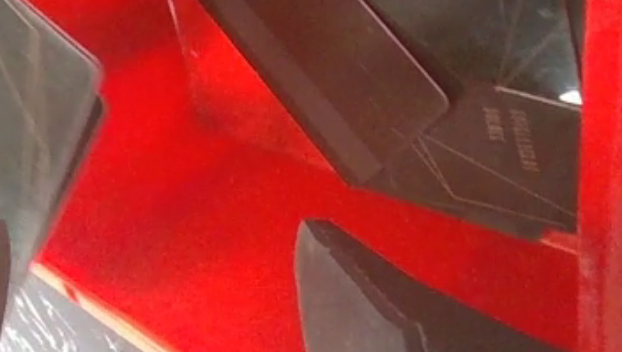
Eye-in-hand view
**Tell me the distance from the camera to the surface at (587, 271).
A: 213 mm
B: 133 mm**
B

**Check the photo: how much farther is the surface at (151, 237) than the surface at (522, 2)?
A: 36 mm
B: 23 mm
C: 57 mm**
C

**What depth does the camera see the surface at (98, 193) at?
A: 390 mm
B: 228 mm
C: 1140 mm
D: 667 mm**
B

**What's the camera's distance to the surface at (516, 68)?
A: 77 mm
B: 169 mm**
B

